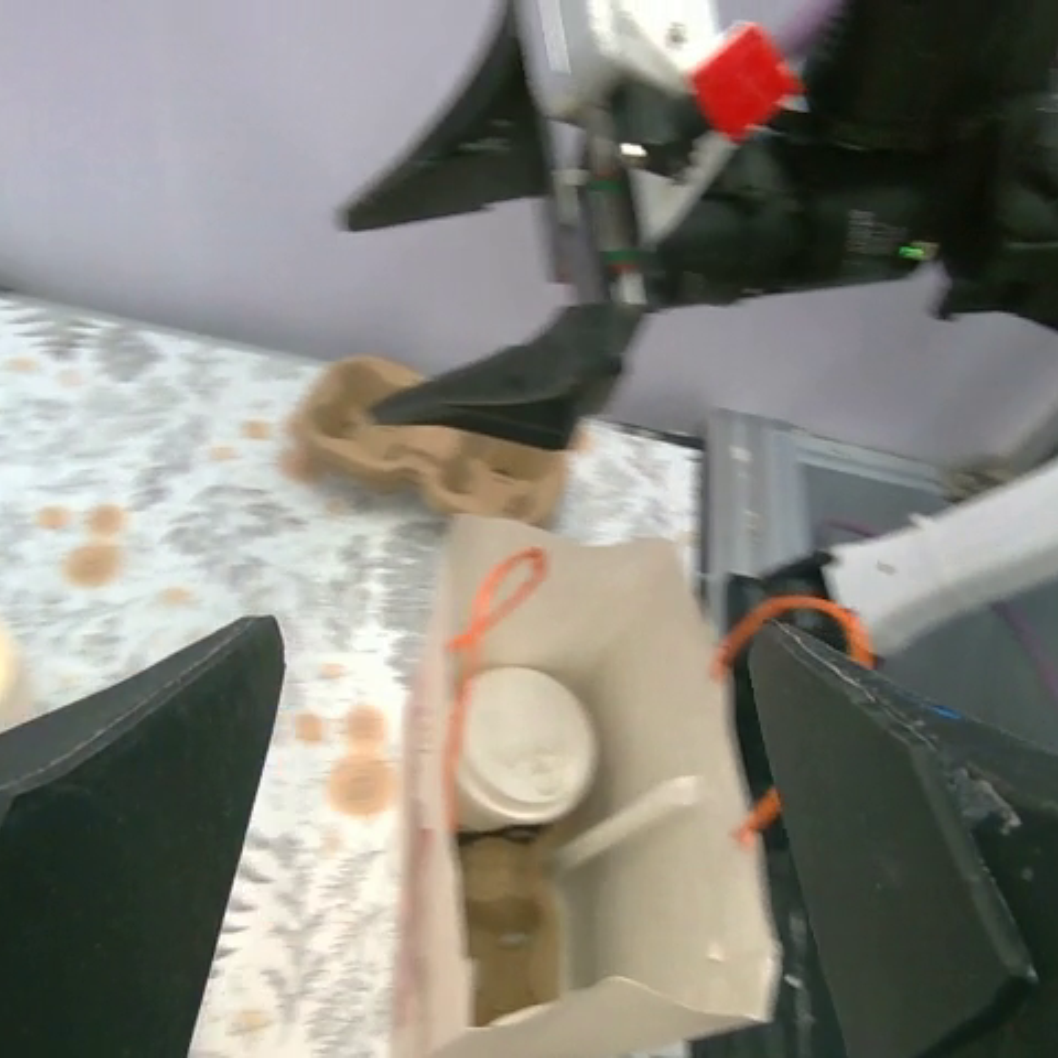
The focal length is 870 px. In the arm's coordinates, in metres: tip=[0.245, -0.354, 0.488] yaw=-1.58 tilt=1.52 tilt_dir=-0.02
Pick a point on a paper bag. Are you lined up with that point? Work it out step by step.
Paper bag: at (662, 898)
Where the gripper would land if it went straight down: (393, 1022)
Error right in the picture ≈ 0.118 m
Error up in the picture ≈ 0.035 m
Picture right, in the arm's axes = (cos(yaw), sin(yaw)) = (cos(-1.58), sin(-1.58)) = (-0.009, -1.000)
Picture up, in the arm's axes = (-sin(yaw), cos(yaw)) = (1.000, -0.009)
Move = error right × picture right + error up × picture up = 0.118 × (-0.009, -1.000) + 0.035 × (1.000, -0.009) = (0.034, -0.118) m
Target = tip + move = (0.245, -0.354) + (0.034, -0.118) = (0.279, -0.472) m
Distance to move = √(0.034² + (-0.118)²) = 0.123 m
Lined up (within 0.02 m)? 0.123 ≥ 0.02, so no
